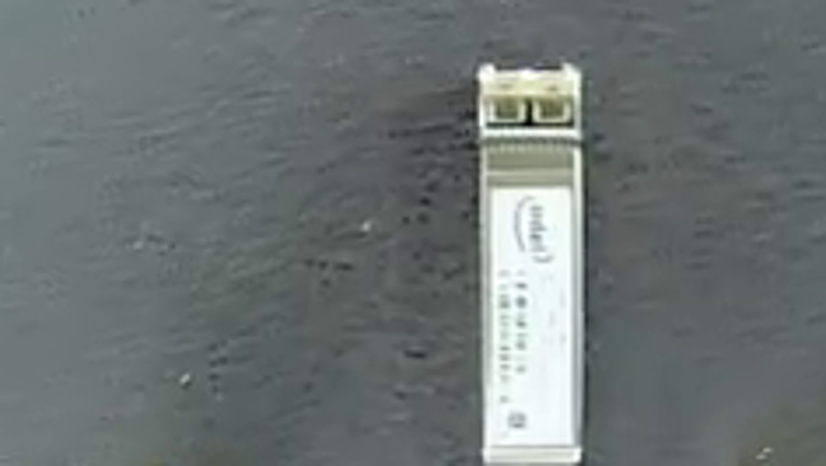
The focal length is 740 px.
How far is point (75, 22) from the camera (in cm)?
11.5
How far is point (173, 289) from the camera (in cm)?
11.1
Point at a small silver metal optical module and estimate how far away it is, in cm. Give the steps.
Position in the image: (530, 264)
Endpoints: (481, 266), (582, 266)
Span in pixels = 582 - 481 = 101 px
Physical span ~ 1.4 cm
Distance from the camera = focal length * physical span / span in pixels = 740 * 1.4 / 101 = 10.3 cm
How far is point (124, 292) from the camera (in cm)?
11.2
